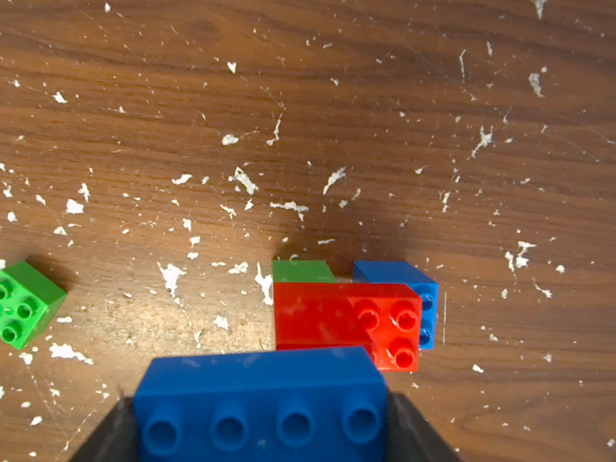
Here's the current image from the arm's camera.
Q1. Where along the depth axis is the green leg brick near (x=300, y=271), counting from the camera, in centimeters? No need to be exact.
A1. approximately 19 centimeters

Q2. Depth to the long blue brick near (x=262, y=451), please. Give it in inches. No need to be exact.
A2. approximately 3 inches

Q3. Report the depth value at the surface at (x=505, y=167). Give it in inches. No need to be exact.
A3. approximately 8 inches

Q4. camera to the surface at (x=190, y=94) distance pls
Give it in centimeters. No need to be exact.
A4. approximately 18 centimeters

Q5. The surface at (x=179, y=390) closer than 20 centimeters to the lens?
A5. yes

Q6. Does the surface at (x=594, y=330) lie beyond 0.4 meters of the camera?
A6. no

